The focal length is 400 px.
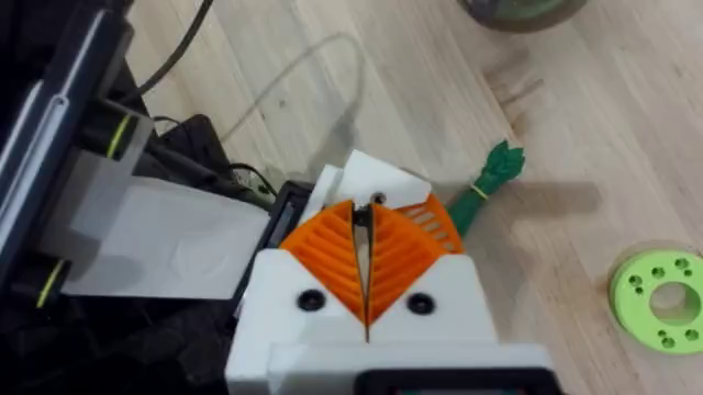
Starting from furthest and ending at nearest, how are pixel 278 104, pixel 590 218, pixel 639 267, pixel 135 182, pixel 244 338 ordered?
pixel 278 104, pixel 590 218, pixel 639 267, pixel 135 182, pixel 244 338

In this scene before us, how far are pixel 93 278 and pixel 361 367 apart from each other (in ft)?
0.431

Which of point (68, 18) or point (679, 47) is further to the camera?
point (679, 47)

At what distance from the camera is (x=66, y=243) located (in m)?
0.158

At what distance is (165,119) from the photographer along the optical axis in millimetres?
477

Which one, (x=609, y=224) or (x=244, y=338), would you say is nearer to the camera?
(x=244, y=338)

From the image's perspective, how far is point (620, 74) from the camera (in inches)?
14.54

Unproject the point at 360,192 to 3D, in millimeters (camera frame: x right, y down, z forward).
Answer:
(3, 0, 232)

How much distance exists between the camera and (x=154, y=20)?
1.591 feet

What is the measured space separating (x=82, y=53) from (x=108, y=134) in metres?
0.029

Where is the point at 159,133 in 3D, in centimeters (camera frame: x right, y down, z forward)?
(-23.5, -7.0, 48.1)

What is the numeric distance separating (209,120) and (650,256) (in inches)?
18.16

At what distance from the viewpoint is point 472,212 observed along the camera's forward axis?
1.246 feet

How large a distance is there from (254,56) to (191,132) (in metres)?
0.112

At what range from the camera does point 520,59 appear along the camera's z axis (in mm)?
389

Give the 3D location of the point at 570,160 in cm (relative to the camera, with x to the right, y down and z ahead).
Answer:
(20.2, -2.9, 37.8)

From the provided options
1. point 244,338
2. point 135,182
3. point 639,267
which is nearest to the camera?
point 244,338

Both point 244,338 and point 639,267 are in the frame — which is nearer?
point 244,338

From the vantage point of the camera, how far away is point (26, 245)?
139mm

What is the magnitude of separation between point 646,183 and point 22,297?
0.443m

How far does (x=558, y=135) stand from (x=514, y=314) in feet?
0.581

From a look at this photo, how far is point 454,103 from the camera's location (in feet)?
1.321

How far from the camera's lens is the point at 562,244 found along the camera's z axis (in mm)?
379
